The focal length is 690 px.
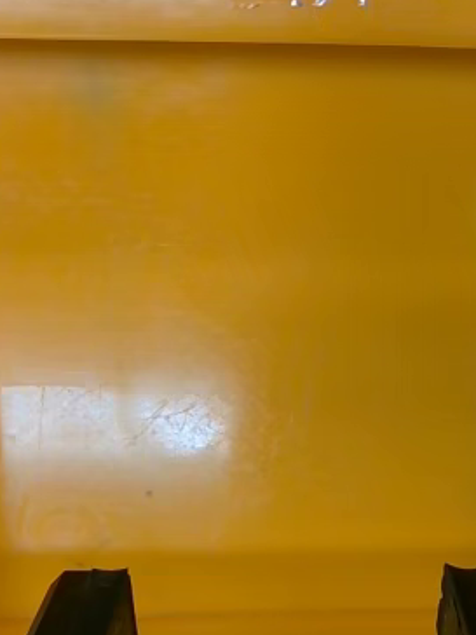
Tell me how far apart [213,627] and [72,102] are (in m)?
0.242

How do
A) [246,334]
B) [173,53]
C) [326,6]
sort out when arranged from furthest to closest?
[246,334], [173,53], [326,6]

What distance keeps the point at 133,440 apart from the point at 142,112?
13.4cm

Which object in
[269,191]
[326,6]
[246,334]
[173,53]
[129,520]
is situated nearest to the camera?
[326,6]

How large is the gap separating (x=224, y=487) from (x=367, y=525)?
67mm

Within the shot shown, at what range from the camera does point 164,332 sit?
0.264 meters

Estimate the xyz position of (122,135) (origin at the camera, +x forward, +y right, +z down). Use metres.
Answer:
(0.228, -0.038, -0.061)

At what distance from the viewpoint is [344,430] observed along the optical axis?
284 mm

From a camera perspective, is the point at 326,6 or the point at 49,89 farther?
the point at 49,89

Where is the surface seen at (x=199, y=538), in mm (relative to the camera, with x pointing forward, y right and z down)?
(314, -17, 97)

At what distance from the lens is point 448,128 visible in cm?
22.3

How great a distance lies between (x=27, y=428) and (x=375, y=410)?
0.463 ft

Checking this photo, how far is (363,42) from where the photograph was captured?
153mm

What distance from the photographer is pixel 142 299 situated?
0.845 ft

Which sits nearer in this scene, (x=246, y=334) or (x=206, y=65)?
(x=206, y=65)

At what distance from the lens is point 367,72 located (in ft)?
0.708

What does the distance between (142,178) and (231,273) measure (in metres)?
0.046

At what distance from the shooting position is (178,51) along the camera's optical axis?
8.42 inches

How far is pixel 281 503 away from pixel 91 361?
0.340 feet

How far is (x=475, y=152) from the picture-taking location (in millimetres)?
227

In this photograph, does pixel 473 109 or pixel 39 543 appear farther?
pixel 39 543

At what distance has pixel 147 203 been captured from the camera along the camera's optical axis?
0.240 m

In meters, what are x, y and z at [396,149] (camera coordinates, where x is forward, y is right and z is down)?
(0.228, 0.054, -0.058)
